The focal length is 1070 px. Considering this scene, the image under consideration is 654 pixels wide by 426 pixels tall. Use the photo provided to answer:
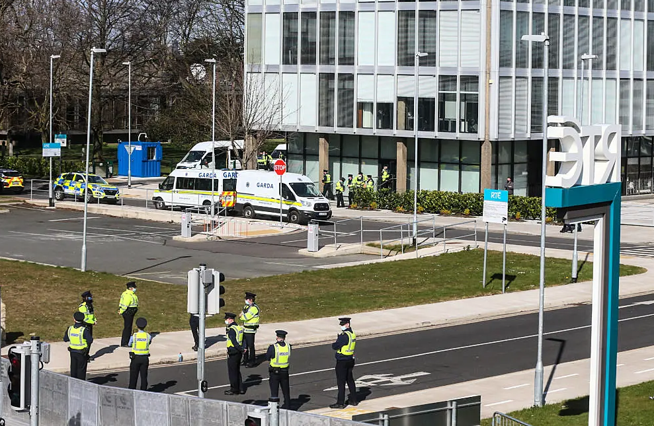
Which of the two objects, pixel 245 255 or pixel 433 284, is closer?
pixel 433 284

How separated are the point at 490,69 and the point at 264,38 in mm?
14983

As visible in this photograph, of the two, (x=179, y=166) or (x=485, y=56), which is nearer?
(x=485, y=56)

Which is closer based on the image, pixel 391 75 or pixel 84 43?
pixel 391 75

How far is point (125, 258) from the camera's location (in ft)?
130

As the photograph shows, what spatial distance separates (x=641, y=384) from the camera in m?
22.4

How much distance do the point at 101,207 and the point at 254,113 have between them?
12467 mm

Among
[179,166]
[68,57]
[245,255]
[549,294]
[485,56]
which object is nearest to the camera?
[549,294]

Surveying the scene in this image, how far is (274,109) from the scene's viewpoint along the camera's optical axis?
206ft

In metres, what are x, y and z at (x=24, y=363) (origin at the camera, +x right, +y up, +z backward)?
(-4.09, -2.04, -14.46)

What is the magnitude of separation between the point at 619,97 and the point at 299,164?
19.2 m

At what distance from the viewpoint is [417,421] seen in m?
15.7

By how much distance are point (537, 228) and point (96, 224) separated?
67.8 feet

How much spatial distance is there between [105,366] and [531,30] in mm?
38848

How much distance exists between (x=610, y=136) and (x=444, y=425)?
546 cm

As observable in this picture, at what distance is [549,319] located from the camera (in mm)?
30134

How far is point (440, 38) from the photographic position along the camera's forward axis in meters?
56.3

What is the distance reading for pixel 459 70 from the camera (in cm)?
5573

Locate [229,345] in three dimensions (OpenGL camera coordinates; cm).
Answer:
(-193, -261, -2107)

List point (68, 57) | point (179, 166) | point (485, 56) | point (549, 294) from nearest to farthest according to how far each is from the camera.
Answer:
point (549, 294) < point (485, 56) < point (179, 166) < point (68, 57)

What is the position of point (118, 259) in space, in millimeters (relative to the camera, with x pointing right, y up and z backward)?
(-7718, -1715, -39550)

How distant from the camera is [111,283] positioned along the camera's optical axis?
3327 cm

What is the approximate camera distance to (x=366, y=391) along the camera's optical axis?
71.4ft
